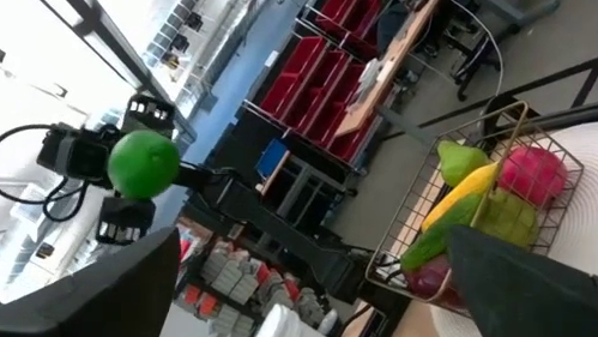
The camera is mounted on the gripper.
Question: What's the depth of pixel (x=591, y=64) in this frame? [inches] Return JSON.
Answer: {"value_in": 82}

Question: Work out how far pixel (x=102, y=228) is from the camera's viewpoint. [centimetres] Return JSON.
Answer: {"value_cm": 42}

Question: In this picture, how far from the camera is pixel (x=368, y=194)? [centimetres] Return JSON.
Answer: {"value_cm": 409}

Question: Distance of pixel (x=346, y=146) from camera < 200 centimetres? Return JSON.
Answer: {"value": false}

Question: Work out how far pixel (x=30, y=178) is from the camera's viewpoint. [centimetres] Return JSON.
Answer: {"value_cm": 356}

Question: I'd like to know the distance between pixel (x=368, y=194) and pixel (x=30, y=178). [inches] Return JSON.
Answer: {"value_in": 132}

